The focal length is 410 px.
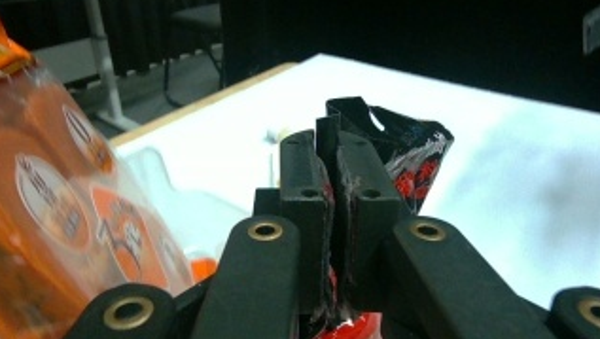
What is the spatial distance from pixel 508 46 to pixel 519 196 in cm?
85.8

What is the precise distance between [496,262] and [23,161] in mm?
309

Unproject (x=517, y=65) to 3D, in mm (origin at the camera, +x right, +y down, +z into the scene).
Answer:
(576, -277, 1097)

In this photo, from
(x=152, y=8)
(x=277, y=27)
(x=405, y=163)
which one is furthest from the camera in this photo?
(x=152, y=8)

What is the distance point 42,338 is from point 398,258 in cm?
10.1

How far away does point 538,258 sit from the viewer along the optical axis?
12.61 inches

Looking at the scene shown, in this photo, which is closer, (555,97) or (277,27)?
(555,97)

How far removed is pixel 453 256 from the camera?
6.7 centimetres

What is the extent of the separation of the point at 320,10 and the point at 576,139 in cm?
108.5

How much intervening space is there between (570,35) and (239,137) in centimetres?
94.6

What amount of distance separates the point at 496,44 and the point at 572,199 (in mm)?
851

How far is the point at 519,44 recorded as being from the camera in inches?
42.25

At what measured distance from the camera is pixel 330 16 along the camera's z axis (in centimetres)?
139.2

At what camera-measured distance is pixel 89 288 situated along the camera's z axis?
0.13 m

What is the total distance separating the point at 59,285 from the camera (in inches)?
4.54

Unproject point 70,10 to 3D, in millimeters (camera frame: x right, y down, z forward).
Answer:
(-1043, -725, 1797)

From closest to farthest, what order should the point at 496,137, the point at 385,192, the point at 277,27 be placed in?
1. the point at 385,192
2. the point at 496,137
3. the point at 277,27

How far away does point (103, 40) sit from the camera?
1645mm

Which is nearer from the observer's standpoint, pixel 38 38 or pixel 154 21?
pixel 38 38

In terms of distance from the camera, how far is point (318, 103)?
55.6cm

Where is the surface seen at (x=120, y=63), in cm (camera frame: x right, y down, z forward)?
(-103.3, -60.9, 229.6)

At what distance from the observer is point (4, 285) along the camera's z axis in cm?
10.4

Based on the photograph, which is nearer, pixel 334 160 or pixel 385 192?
pixel 385 192
